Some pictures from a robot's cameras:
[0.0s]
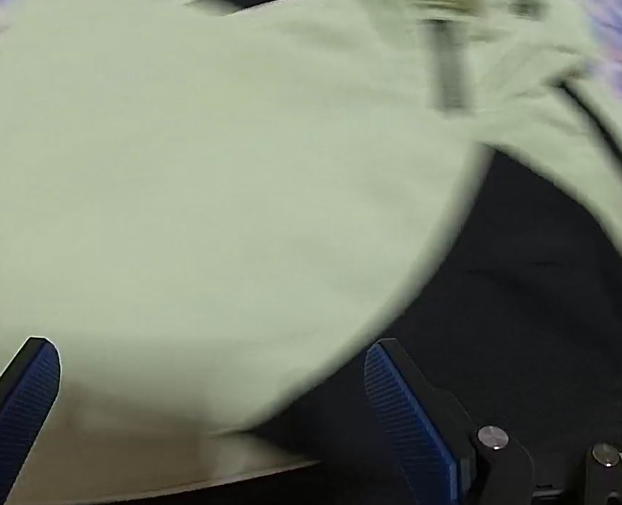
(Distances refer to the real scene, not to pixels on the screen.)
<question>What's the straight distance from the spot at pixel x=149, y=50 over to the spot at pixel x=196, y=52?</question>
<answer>Close to 2.4 centimetres.</answer>
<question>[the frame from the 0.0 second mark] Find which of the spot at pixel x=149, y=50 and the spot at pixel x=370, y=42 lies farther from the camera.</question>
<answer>That would be the spot at pixel x=370, y=42.</answer>
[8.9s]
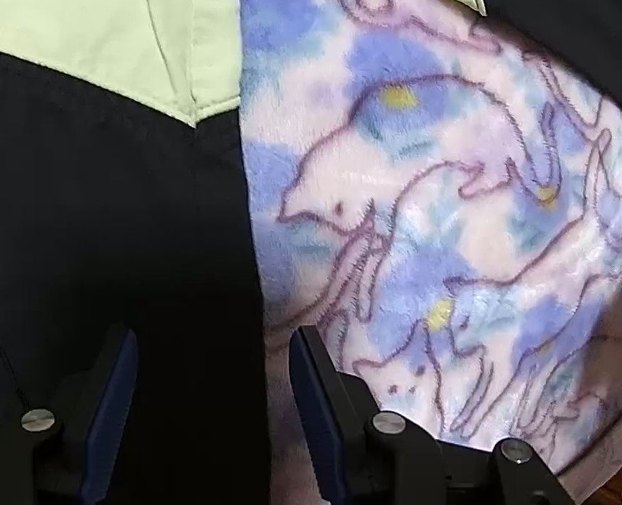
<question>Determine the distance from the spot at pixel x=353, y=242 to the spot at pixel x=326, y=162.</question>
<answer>It comes to 5.3 centimetres.</answer>
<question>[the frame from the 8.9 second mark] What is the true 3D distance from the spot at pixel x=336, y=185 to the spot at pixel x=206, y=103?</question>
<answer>Around 9.5 centimetres, point to point.</answer>
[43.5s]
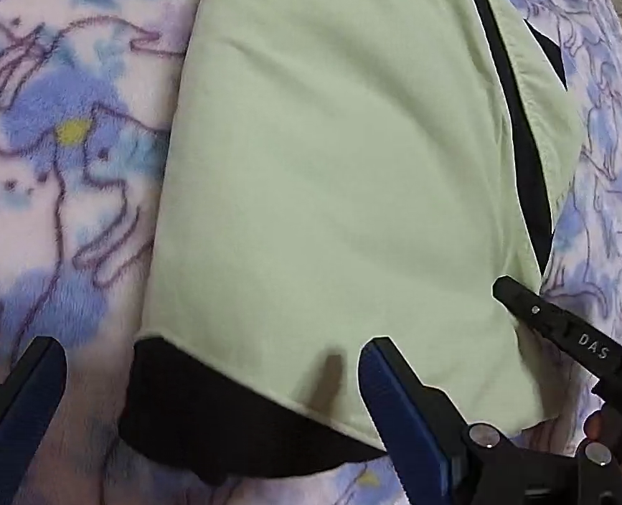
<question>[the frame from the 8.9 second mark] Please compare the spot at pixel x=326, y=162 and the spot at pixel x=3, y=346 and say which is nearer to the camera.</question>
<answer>The spot at pixel x=3, y=346 is the nearer one.</answer>
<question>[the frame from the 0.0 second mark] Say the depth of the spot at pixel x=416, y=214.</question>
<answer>It's 21.7 centimetres away.</answer>
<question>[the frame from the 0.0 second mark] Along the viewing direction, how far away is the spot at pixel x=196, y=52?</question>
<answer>Around 20.5 centimetres.</answer>
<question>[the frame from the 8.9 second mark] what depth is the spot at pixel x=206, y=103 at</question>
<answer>Roughly 23.0 centimetres from the viewpoint.</answer>
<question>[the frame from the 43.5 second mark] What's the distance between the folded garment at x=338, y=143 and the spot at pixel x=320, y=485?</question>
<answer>They're about 16.8 centimetres apart.</answer>
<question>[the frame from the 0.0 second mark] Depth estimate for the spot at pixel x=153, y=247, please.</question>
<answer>Approximately 17.6 centimetres.</answer>
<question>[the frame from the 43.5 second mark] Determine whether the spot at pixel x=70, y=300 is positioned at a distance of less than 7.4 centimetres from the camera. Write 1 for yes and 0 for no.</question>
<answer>0</answer>
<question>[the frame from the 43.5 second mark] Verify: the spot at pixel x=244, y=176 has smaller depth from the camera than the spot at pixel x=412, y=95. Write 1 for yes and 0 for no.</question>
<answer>1</answer>
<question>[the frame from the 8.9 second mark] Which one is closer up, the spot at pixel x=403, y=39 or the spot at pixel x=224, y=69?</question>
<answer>Should be the spot at pixel x=224, y=69.</answer>
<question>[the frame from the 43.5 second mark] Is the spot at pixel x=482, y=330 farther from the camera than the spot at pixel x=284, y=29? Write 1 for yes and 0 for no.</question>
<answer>1</answer>
